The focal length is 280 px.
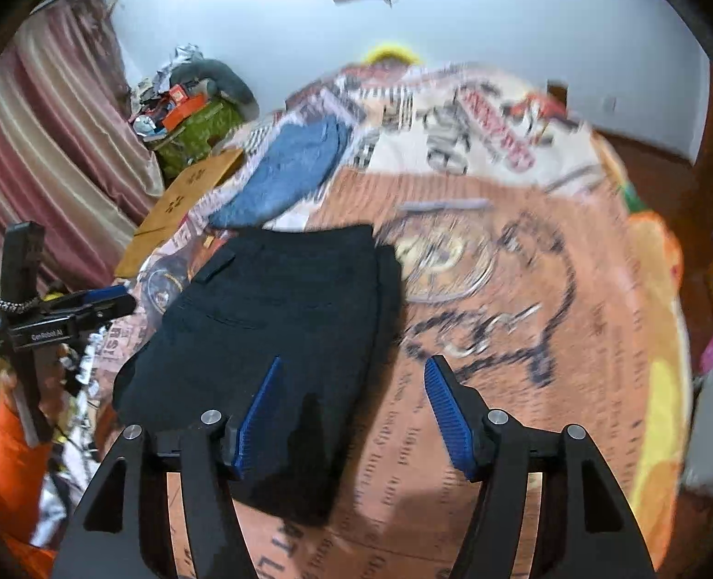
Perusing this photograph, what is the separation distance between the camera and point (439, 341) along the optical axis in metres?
0.202

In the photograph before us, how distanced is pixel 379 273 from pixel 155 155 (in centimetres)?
191.5

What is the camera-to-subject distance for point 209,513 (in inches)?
1.53

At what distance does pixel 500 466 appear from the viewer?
0.171ft

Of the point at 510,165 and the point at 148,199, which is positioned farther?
the point at 148,199

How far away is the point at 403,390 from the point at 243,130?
1.210 m

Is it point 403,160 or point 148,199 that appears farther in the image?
point 148,199

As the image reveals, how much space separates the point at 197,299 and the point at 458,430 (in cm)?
25.1

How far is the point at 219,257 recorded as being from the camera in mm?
270

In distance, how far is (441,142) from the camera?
36.9 centimetres

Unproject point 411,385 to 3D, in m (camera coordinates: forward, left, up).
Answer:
(0.184, -0.038, -0.065)

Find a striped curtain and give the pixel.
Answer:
[60,149]

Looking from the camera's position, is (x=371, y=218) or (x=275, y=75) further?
(x=275, y=75)

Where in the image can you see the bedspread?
(499, 262)

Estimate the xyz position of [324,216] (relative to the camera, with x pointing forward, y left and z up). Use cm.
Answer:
(34.4, 4.0, 9.1)

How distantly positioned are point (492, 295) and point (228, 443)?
22.2 centimetres

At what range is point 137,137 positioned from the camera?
1.207 metres

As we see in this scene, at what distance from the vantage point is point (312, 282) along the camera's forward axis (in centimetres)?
22.9

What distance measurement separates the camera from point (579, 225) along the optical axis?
0.256 metres
